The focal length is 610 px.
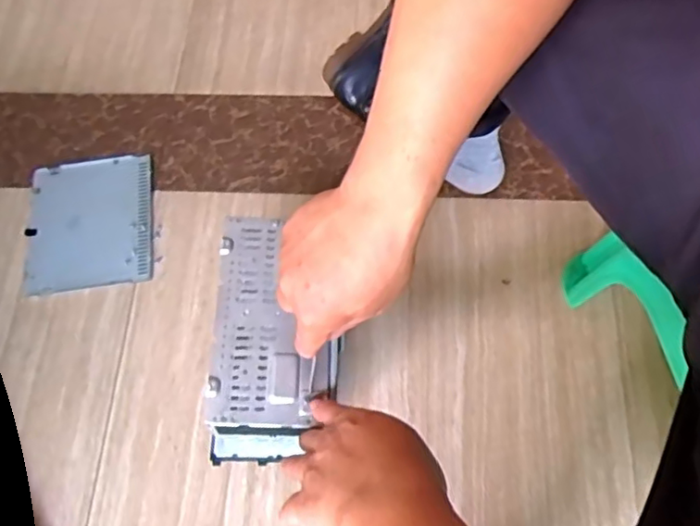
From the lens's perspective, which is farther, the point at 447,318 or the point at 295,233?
the point at 447,318

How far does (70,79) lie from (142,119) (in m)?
0.132

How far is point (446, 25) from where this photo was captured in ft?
1.018

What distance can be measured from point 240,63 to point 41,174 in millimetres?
308

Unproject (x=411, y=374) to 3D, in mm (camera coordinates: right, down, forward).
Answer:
(69, 126, 683)

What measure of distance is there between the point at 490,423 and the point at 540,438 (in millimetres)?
54

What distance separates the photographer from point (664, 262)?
41.9cm

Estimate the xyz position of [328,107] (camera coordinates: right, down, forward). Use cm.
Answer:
(-2.9, -21.0, 82.2)

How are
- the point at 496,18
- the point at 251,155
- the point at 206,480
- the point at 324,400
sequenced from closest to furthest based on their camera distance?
the point at 496,18 < the point at 324,400 < the point at 206,480 < the point at 251,155

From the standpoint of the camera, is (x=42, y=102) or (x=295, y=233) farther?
(x=42, y=102)

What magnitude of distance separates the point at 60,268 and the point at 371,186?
54.6cm

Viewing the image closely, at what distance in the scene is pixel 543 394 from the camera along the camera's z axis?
663 mm

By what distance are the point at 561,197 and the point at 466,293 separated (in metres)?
0.176

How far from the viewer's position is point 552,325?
692mm

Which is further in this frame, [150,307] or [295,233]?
[150,307]

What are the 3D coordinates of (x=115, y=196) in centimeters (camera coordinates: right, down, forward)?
(-30.3, -8.5, 78.3)

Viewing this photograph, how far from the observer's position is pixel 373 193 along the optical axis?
1.172 ft

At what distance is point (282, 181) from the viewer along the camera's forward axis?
78.3 cm

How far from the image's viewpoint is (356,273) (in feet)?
1.223

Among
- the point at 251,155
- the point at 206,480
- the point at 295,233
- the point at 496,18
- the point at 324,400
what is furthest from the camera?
the point at 251,155

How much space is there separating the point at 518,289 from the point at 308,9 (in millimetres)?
510

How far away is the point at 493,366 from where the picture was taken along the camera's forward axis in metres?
0.675

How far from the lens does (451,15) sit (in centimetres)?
30.8
